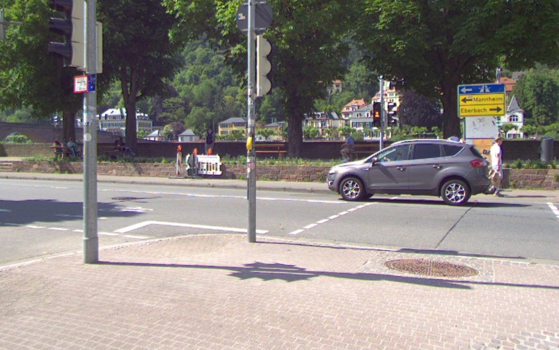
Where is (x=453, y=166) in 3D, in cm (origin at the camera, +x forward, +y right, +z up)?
(1380, 448, 23)

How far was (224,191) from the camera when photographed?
52.8 feet

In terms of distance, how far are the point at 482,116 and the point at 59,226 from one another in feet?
50.5

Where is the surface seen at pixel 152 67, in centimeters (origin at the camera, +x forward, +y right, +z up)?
(3085, -794, 644)

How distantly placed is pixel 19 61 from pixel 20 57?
1.86 metres

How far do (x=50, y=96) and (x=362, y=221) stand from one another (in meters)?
28.6

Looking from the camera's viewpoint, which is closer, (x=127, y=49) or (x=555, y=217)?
(x=555, y=217)

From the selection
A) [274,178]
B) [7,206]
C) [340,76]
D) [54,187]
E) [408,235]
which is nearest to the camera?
[408,235]

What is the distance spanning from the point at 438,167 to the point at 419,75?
35.0 ft

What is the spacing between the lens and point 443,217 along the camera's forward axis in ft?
34.7

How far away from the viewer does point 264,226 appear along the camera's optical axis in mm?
9415

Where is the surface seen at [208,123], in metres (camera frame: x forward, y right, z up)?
(28.52, -4.10, 2.82)

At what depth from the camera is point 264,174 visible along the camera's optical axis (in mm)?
22173

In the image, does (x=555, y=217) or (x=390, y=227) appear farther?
(x=555, y=217)

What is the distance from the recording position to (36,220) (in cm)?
989

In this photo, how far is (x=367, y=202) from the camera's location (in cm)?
1300

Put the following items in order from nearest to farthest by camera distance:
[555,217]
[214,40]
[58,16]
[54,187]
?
[58,16]
[555,217]
[54,187]
[214,40]

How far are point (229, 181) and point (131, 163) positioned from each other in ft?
25.6

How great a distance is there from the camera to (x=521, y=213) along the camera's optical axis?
10.9 metres

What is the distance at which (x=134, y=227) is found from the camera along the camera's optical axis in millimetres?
9023

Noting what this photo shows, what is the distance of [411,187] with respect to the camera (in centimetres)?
1421

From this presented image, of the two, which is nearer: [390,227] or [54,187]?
[390,227]

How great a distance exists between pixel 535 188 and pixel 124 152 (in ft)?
60.4
